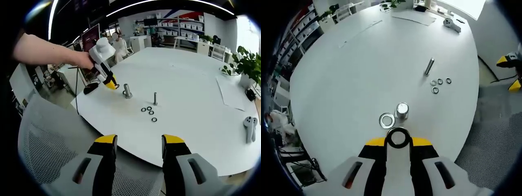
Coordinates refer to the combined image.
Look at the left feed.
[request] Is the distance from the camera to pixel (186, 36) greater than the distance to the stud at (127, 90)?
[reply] yes
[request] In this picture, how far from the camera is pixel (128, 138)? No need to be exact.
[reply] 10 in
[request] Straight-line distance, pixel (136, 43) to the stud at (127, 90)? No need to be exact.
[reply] 150 in
